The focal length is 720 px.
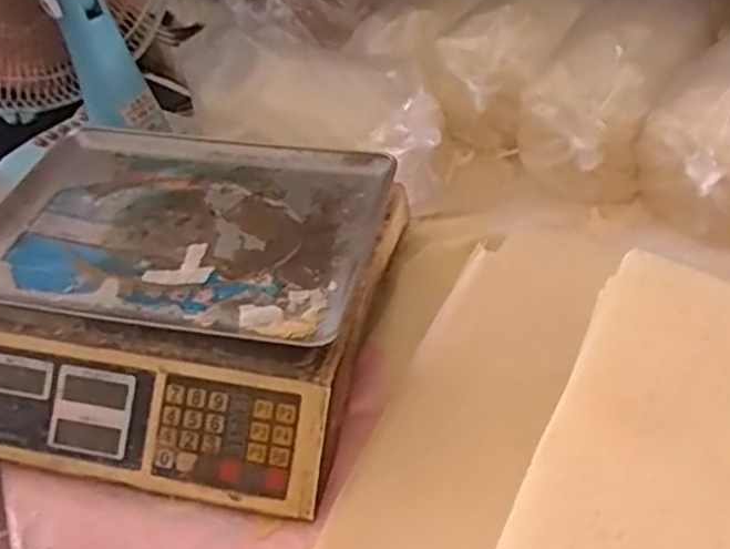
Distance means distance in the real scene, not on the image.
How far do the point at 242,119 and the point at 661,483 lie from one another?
1.949ft

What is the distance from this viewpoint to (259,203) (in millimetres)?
664

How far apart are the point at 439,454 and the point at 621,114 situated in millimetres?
382

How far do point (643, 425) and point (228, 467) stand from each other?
0.310 m

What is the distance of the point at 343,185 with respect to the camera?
2.188 ft

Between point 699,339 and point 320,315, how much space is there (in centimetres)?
27.3

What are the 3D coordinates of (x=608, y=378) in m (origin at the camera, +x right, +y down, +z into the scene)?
(0.139, 0.059, 0.399)

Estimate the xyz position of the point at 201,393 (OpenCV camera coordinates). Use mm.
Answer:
(-124, 90, 554)

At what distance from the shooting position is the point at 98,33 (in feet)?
2.783

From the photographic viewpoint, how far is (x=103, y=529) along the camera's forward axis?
1.784 feet

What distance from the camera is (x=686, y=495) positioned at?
341 mm

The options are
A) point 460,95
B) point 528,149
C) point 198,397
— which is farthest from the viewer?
point 460,95

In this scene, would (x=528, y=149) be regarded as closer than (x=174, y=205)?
No

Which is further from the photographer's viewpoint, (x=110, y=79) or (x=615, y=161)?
(x=110, y=79)

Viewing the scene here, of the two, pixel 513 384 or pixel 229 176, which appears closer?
pixel 513 384

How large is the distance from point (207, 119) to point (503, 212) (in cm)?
34.5

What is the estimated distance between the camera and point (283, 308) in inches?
22.16

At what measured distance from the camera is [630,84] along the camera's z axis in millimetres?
710

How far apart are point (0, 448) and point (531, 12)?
0.677 metres

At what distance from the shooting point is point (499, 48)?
770mm

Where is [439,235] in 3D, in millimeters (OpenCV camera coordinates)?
(77, -40, 732)

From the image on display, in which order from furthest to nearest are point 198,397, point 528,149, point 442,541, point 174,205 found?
point 528,149 > point 174,205 > point 198,397 > point 442,541

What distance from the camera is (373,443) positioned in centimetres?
54.9
